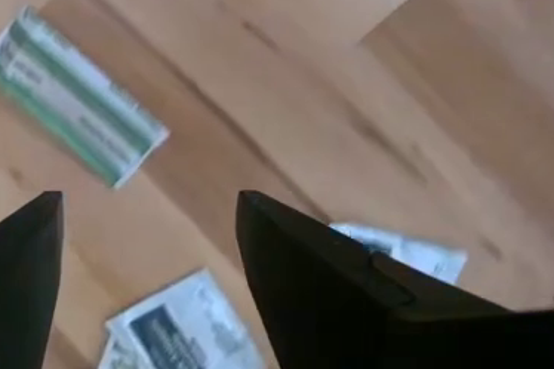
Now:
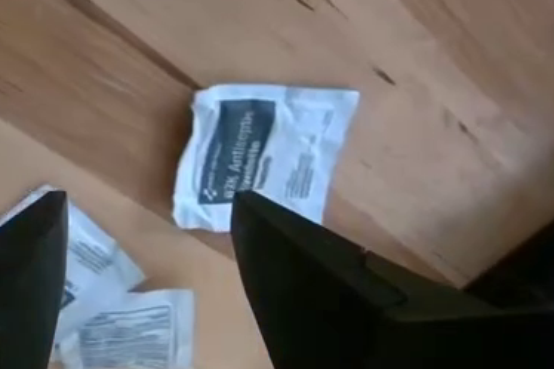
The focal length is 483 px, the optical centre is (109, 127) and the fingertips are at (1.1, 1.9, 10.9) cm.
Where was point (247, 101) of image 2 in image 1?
[369, 239]
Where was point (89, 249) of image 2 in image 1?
[225, 332]
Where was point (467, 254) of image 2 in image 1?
out of view
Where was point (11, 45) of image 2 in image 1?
[205, 168]
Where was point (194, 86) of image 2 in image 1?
[329, 220]
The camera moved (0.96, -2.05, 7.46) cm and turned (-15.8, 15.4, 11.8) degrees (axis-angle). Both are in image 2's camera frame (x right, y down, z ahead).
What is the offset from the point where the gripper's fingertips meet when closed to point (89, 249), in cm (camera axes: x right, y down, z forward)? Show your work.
Match in image 1: (225, 332)
Lens distortion: small
Without the rotation = (225, 332) rotated by (15.8, -15.4, -11.8) degrees = (112, 172)
Parallax in y = 172 - 249 = -77 px
Pixels from centre = 172 - 127 = 45 px
Depth = (focal length × move down - pixels from centre × move ahead) / parallax = (483 × (-2.05) - 45 × 7.46) / (-77) = (-990.15 - 335.7) / (-77) = -1325.85 / (-77) = 17.2 cm
Right of the camera = (x - centre x) × depth / focal length = (89 - 109) × 17.2 / 483 = -0.7 cm
Down from the camera = (y - centre y) × depth / focal length = (249 - 127) × 17.2 / 483 = 4.3 cm
Offset = (right, down, depth) - fingertips = (-0.7, 4.3, 17.2) - (1.1, 1.9, 10.9) = (-1.8, 2.4, 6.3) cm
Between the fingers? no
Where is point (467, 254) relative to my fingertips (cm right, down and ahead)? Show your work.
Match in image 1: out of view, so can't triangulate
Estimated depth ≈ 19.1 cm
Right of the camera ≈ 14.3 cm
Down from the camera ≈ 5.1 cm
Offset = (right, down, depth) - fingertips = (14.3, 5.1, 19.1) - (1.1, 1.9, 10.9) = (13.2, 3.2, 8.2) cm
Between the fingers? no
